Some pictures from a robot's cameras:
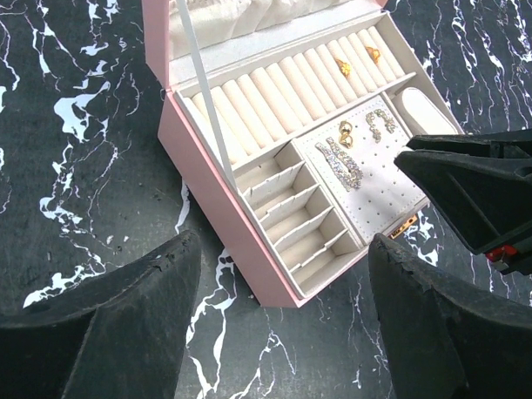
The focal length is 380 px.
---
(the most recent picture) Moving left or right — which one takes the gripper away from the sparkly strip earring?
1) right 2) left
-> 2
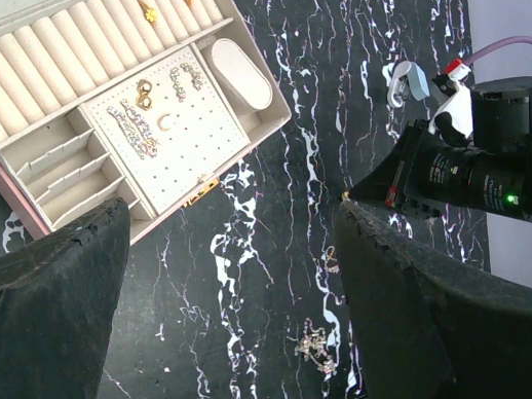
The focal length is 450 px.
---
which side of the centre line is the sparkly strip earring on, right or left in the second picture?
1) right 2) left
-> 2
